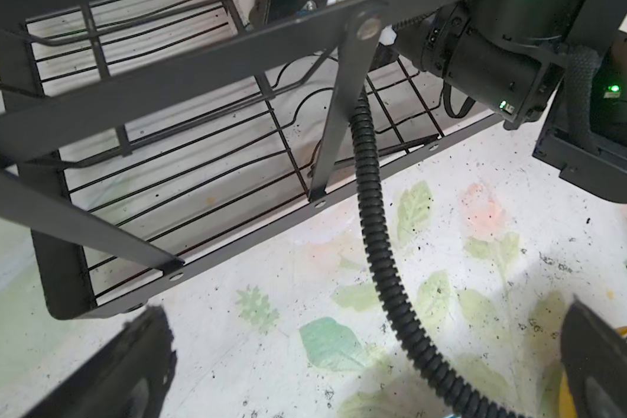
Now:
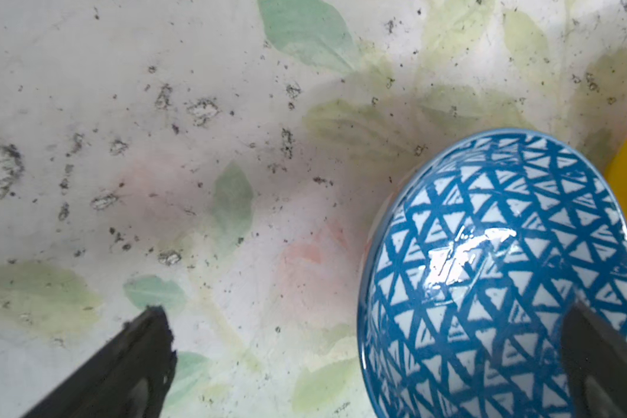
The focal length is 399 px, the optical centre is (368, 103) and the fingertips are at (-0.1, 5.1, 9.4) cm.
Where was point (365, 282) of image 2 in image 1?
out of view
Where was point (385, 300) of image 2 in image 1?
out of view
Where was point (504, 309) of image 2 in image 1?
out of view
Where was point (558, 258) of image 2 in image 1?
out of view
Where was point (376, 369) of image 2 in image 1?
out of view
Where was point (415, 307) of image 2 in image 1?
out of view
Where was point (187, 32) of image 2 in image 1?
[262, 371]
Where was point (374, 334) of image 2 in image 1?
out of view
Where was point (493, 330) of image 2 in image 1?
out of view
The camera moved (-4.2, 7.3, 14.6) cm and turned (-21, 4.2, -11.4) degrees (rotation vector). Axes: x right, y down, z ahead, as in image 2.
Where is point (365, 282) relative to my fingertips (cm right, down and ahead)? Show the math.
In image 1: out of view, so can't triangulate
Estimated depth: about 12.5 cm
Right of the camera: about -0.1 cm
Down from the camera: about 5.2 cm
From the fingertips = (right, down, depth) - fingertips = (-0.1, 5.2, 12.5) - (-0.1, 5.1, 9.4) = (0.0, 0.1, 3.1) cm
Between the fingers? no
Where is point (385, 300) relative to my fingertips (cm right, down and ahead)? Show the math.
In image 1: out of view, so can't triangulate
Estimated depth: about 17.0 cm
Right of the camera: about 0.7 cm
Down from the camera: about 7.9 cm
From the fingertips = (right, down, depth) - fingertips = (0.7, 7.9, 17.0) - (-0.1, 5.1, 9.4) = (0.8, 2.8, 7.6) cm
Between the fingers? no
